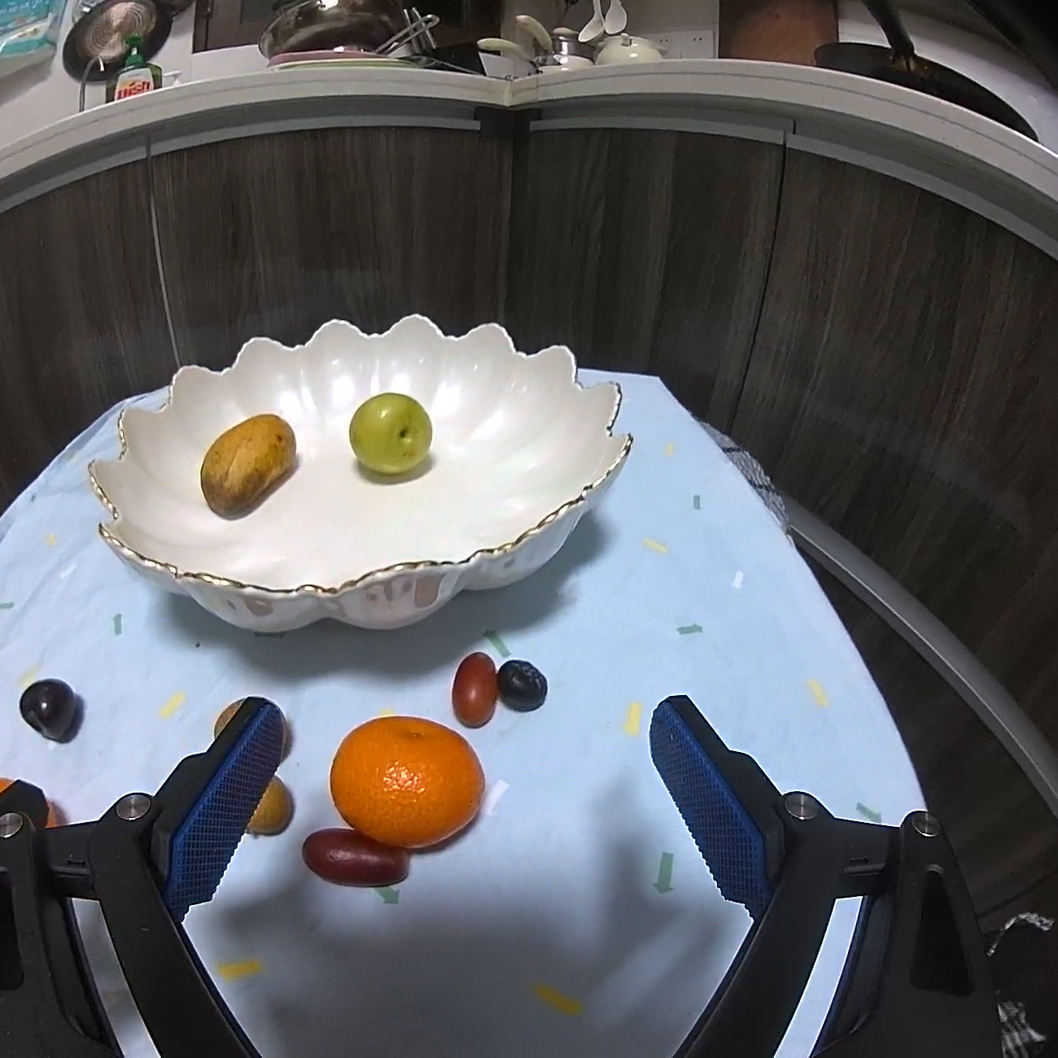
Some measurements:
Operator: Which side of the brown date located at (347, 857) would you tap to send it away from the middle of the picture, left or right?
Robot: Right.
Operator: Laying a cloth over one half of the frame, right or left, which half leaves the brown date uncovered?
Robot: Right.
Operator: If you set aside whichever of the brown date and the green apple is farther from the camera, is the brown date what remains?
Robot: Yes.
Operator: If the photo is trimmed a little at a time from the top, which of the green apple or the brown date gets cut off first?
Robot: The green apple.
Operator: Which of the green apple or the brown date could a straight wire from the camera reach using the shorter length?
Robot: The brown date.
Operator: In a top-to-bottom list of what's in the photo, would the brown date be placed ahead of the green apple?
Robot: No.
